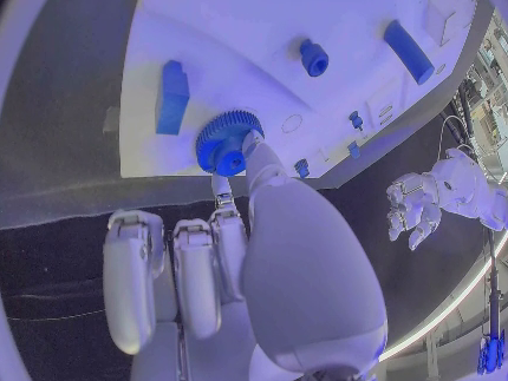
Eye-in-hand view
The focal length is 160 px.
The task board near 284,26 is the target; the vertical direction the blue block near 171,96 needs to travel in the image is up.
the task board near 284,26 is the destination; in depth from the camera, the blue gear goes closer
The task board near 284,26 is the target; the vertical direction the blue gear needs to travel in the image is up.
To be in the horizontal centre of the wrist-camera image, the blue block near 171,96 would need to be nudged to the right.
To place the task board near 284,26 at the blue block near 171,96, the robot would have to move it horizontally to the left in the image.
